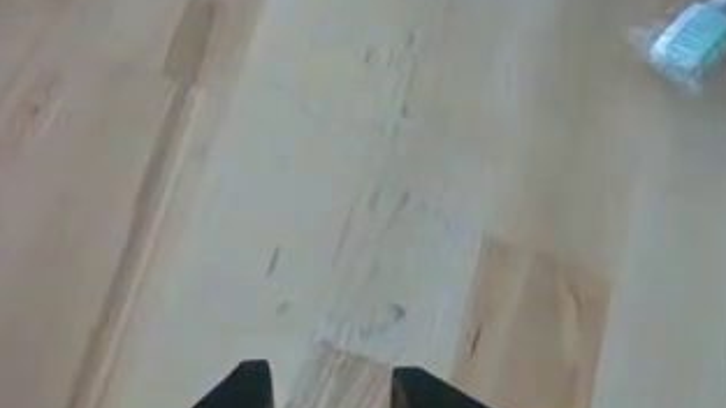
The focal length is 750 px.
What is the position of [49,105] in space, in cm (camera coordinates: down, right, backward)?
(-3.0, -9.4, -21.7)

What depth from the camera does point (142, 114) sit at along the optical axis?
22.3 centimetres

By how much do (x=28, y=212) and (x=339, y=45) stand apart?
11.1 centimetres

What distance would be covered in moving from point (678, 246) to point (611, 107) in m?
0.050

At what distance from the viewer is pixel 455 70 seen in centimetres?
25.5

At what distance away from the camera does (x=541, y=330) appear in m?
0.232

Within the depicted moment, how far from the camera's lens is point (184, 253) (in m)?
0.212

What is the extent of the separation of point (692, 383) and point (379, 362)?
9.8 cm

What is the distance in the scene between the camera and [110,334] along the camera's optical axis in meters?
0.199

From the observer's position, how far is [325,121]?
237mm

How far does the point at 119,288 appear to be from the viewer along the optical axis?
204 mm

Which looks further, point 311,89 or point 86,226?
point 311,89

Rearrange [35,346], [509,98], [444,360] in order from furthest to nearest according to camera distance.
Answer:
[509,98], [444,360], [35,346]

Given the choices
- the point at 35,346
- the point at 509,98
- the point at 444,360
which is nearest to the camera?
the point at 35,346

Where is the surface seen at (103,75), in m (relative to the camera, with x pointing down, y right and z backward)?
(-0.039, -0.080, -0.225)

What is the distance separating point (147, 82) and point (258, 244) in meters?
0.061

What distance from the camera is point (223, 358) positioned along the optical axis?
0.205 meters

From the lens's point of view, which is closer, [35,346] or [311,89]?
[35,346]

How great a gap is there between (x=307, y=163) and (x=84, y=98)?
0.230ft

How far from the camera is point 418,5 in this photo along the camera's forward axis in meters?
0.260

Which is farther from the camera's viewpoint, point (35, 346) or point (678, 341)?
point (678, 341)

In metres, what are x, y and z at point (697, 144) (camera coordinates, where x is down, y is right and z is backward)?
(-0.019, 0.109, -0.268)
